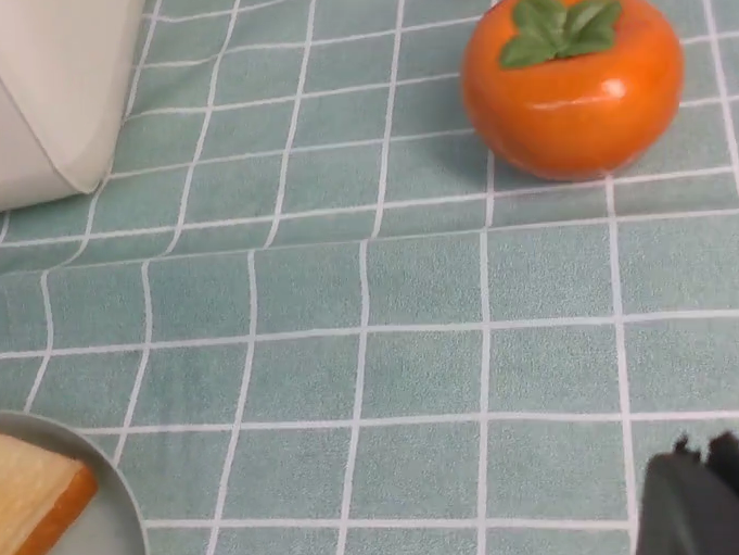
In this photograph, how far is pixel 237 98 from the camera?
0.51 meters

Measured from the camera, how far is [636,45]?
1.220 feet

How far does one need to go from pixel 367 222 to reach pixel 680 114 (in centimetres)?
13.9

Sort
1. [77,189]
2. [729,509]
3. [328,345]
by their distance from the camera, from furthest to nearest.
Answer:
[77,189], [328,345], [729,509]

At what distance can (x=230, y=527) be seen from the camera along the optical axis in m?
0.35

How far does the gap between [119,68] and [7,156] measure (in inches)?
3.23

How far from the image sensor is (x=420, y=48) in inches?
19.42

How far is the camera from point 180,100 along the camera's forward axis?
1.688ft

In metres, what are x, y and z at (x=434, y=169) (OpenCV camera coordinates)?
(0.029, -0.048, 0.441)

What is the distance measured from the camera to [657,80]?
372 mm

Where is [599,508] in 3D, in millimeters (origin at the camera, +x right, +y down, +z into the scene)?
(75, 75, 324)

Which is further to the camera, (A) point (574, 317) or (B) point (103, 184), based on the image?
(B) point (103, 184)

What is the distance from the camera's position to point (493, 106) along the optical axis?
15.25 inches

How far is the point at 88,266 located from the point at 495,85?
192 mm

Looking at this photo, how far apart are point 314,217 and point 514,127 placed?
10.4cm

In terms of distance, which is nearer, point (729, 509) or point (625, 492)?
point (729, 509)

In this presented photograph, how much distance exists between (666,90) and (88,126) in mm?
247

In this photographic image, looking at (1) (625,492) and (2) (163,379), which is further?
(2) (163,379)

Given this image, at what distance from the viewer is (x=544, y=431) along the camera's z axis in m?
0.35

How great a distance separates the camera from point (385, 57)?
497mm

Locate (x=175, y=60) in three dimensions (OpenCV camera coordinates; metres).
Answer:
(-0.107, -0.120, 0.540)

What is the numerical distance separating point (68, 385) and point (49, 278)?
0.05 metres

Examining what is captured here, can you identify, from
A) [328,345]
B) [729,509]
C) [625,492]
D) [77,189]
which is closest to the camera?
[729,509]
